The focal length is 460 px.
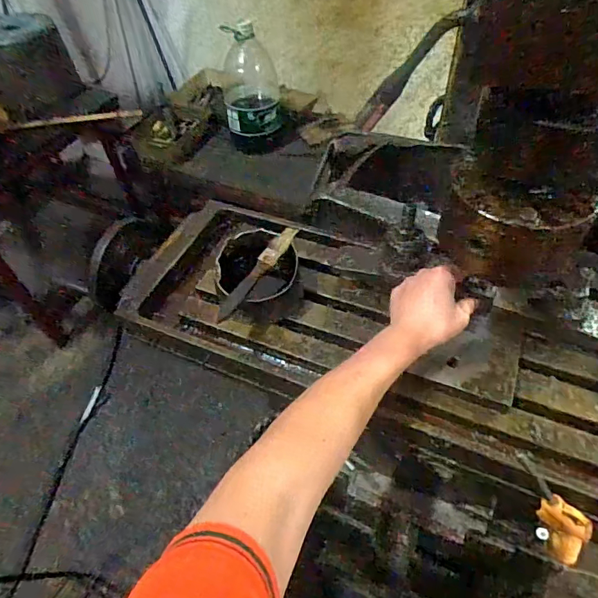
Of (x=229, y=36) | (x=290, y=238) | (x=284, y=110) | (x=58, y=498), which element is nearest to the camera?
(x=58, y=498)

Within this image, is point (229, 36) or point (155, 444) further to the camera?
point (229, 36)

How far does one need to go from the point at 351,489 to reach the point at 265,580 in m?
0.376

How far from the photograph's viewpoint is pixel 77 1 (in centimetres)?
177.2

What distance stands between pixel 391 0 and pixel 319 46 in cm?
33.1

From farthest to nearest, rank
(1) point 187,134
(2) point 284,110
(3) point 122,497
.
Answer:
(1) point 187,134
(2) point 284,110
(3) point 122,497

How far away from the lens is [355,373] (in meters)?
0.379

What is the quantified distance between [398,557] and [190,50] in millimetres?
2217

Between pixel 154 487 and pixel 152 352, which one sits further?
pixel 152 352

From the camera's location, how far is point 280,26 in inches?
76.04

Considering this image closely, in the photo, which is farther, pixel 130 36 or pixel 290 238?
pixel 130 36

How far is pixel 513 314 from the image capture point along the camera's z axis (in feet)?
1.677

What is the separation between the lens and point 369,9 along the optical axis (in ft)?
4.842

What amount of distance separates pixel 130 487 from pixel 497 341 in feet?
1.377

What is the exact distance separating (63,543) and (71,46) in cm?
188.1

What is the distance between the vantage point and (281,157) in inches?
60.25

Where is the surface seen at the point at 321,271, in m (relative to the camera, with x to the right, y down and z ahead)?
(0.029, -0.036, 0.587)

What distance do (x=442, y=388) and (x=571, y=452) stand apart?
0.441ft

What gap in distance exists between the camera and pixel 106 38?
180.4 cm

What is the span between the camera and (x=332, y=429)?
34.5cm

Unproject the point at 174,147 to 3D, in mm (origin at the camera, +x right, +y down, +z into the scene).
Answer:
(-480, -584, 1757)

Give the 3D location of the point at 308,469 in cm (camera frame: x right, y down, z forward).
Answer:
(0.7, 12.0, 32.0)

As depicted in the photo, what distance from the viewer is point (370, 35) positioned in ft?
4.951
